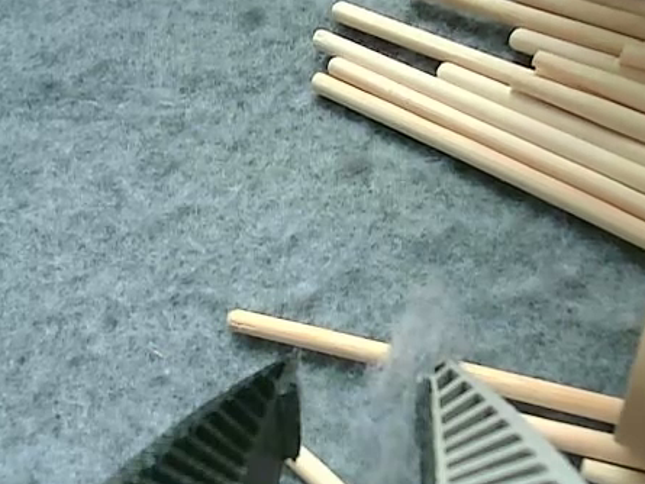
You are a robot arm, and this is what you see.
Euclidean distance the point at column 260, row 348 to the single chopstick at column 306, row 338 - 1.4 centimeters
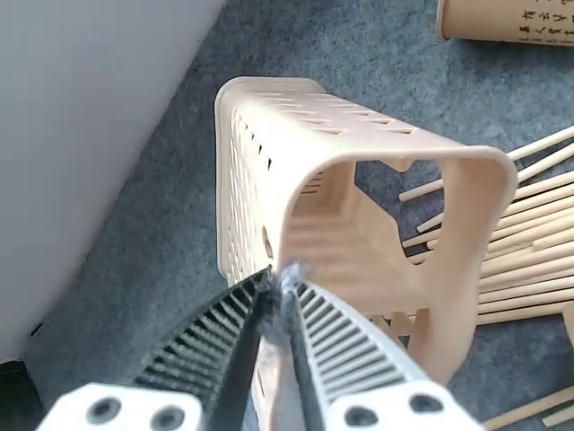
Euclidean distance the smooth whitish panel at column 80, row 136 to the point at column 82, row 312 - 22.4 centimeters
